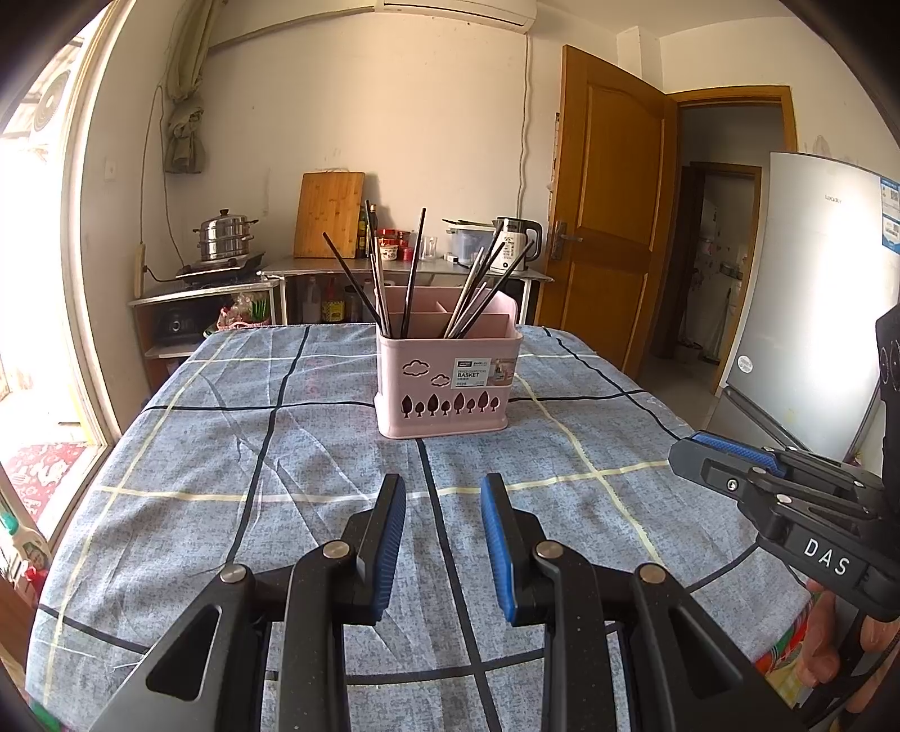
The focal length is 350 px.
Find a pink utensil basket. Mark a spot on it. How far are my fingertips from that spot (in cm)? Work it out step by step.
Where the fingertips would meet: at (445, 484), depth ≈ 13.1 cm
Pink utensil basket: at (439, 384), depth ≈ 34.9 cm
Forward = object depth - fingertip depth = 34.9 - 13.1 = 21.8 cm
Right of the fingertips ≈ -0.7 cm
Down from the fingertips ≈ -4.4 cm
Total distance = √(forward² + right² + down²) = √(21.8² + (-0.7)² + (-4.4)²) = 22.3 cm
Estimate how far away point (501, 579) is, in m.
0.073
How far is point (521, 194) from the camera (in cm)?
160.4
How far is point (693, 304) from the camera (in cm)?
278.4
